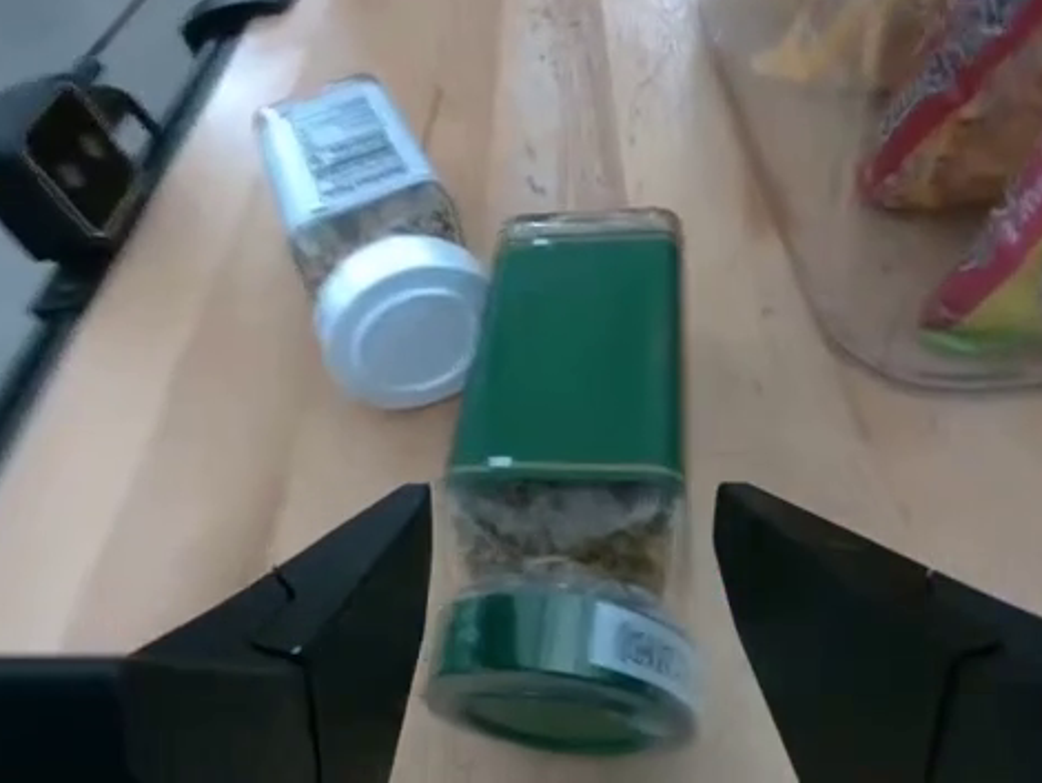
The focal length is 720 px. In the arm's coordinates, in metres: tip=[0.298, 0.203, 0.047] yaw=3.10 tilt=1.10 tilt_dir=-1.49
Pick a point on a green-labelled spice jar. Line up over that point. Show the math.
Green-labelled spice jar: at (570, 407)
Where the gripper would land: (577, 524)
Gap right in the picture ≈ 0.001 m
Gap up in the picture ≈ 0.022 m
Picture right, in the arm's axes = (cos(yaw), sin(yaw)) = (cos(3.10), sin(3.10)) = (-0.999, 0.042)
Picture up, in the arm's axes = (-sin(yaw), cos(yaw)) = (-0.042, -0.999)
Move = gap right × picture right + gap up × picture up = 0.001 × (-0.999, 0.042) + 0.022 × (-0.042, -0.999) = (-0.002, -0.022) m
Goal = tip + move = (0.298, 0.203) + (-0.002, -0.022) = (0.296, 0.181) m
Length of the move = √((-0.002)² + (-0.022)²) = 0.022 m
Lined up to begin with (within 0.02 m)? 0.022 ≥ 0.02, so no
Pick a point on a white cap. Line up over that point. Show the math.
White cap: at (400, 324)
Where the gripper would land: (577, 524)
Gap right in the picture ≈ -0.040 m
Gap up in the picture ≈ 0.065 m
Picture right, in the arm's axes = (cos(yaw), sin(yaw)) = (cos(3.10), sin(3.10)) = (-0.999, 0.042)
Picture up, in the arm's axes = (-sin(yaw), cos(yaw)) = (-0.042, -0.999)
Move = gap right × picture right + gap up × picture up = -0.040 × (-0.999, 0.042) + 0.065 × (-0.042, -0.999) = (0.037, -0.067) m
Goal = tip + move = (0.298, 0.203) + (0.037, -0.067) = (0.335, 0.136) m
Length of the move = √(0.037² + (-0.067)²) = 0.077 m
Lined up to begin with (within 0.02 m)? 0.077 ≥ 0.02, so no
